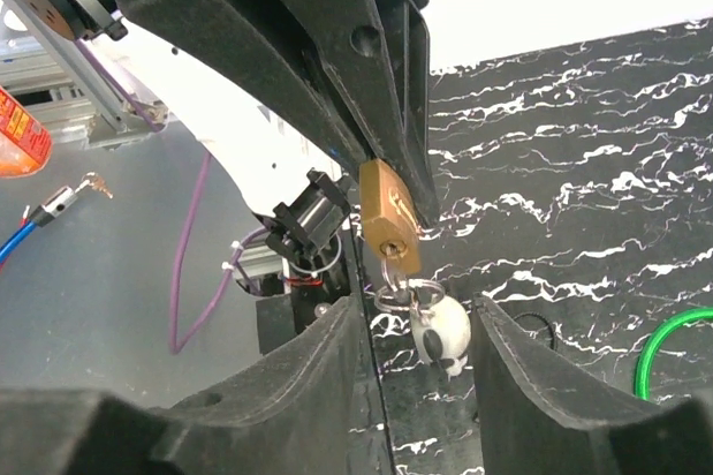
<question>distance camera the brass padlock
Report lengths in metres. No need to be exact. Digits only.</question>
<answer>0.15</answer>
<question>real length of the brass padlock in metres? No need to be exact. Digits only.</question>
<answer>0.03</answer>
